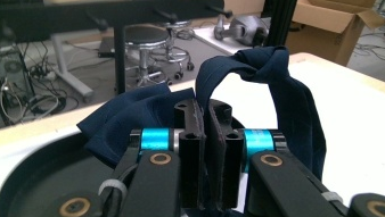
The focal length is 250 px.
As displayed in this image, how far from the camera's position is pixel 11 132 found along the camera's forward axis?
368 millimetres

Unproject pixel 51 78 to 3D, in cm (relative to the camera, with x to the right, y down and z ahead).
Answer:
(-104.8, -22.1, 177.1)

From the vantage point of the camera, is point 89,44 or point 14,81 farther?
point 89,44

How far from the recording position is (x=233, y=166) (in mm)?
82

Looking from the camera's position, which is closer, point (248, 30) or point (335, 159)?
point (335, 159)

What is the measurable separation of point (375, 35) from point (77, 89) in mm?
3967

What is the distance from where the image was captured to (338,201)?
0.060 meters

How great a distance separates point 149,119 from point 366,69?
3049mm

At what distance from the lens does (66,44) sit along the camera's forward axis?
240.0 cm

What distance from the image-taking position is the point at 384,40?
3.456 m

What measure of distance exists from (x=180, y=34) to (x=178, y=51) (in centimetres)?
54.4

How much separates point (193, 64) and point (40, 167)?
1.993 metres

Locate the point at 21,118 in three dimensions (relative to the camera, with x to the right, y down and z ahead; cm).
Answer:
(-98.4, 5.9, 134.9)

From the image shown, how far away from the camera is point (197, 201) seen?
3.36 inches

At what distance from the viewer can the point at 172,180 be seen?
0.061m

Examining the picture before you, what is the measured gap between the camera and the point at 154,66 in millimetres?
1995

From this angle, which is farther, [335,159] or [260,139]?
[335,159]
